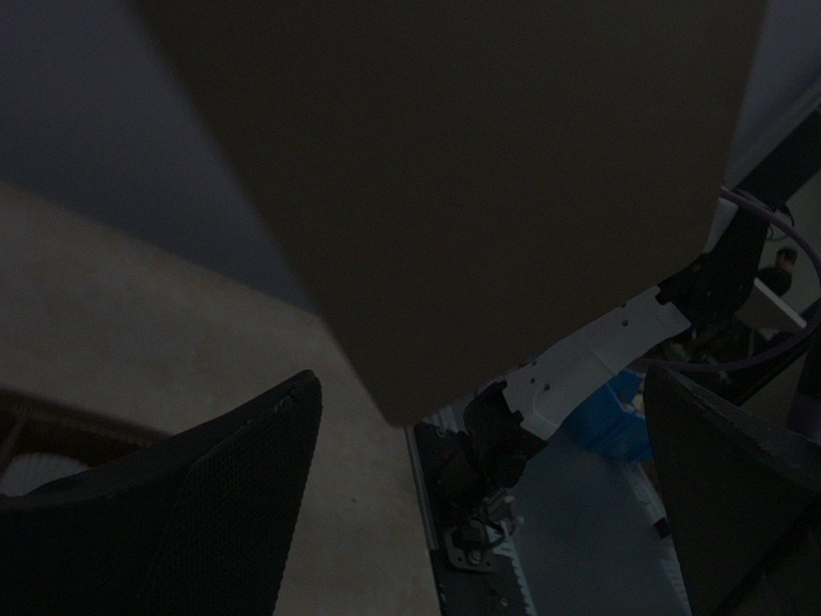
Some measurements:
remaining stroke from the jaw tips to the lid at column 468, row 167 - 0.089 m.
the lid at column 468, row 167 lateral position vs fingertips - Left 0.005 m.
